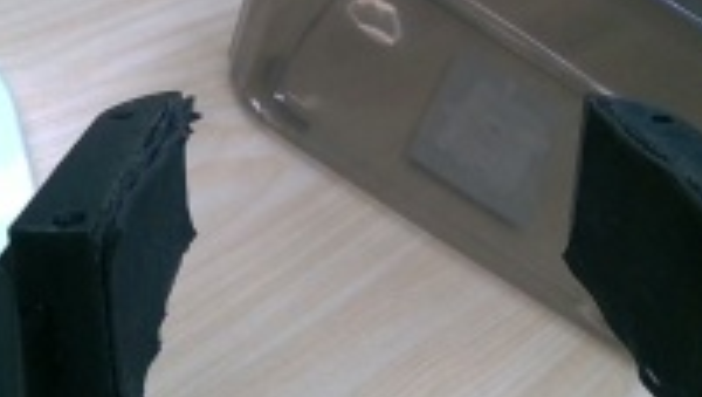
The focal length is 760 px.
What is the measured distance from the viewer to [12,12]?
0.246m

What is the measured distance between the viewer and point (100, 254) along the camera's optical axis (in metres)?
0.072

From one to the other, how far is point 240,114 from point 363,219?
0.056 metres

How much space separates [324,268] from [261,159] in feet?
0.140

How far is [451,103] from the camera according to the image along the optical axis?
0.221 m

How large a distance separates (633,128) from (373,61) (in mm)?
136

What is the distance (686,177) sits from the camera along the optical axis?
8.1 centimetres

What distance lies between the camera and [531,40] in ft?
0.628

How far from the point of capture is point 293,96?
0.808 feet

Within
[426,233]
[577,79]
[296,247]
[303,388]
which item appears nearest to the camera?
[577,79]

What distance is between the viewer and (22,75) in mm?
236

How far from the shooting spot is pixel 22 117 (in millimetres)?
228

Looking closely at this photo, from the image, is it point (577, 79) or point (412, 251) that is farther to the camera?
point (412, 251)

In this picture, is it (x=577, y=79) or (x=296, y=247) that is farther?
(x=296, y=247)

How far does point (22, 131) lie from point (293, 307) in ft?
0.310

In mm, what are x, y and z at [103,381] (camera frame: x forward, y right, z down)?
(75, -24, 18)

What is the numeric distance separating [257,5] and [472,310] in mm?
121

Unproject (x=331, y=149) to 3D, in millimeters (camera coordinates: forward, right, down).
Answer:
(258, -7, -17)

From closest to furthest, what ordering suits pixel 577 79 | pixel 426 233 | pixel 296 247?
pixel 577 79
pixel 296 247
pixel 426 233

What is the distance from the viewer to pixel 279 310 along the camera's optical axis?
0.231 meters

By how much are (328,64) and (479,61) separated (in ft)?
0.158

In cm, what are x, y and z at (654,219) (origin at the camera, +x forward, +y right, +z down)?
(8.5, 3.3, 0.2)
